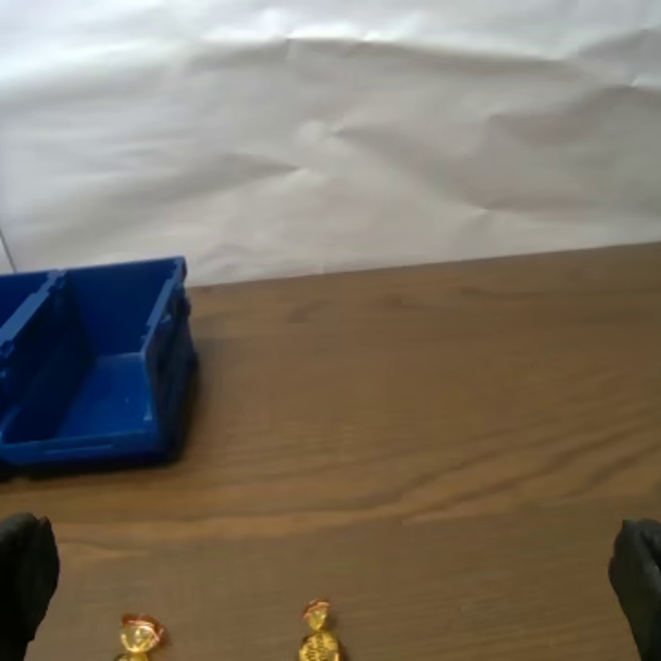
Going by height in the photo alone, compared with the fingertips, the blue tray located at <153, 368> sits higher.
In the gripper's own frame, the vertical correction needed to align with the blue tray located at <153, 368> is 111 mm down.
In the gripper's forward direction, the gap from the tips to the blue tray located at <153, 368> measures 228 mm.
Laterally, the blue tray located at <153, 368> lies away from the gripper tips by 115 mm left.
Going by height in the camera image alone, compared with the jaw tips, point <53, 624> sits lower.
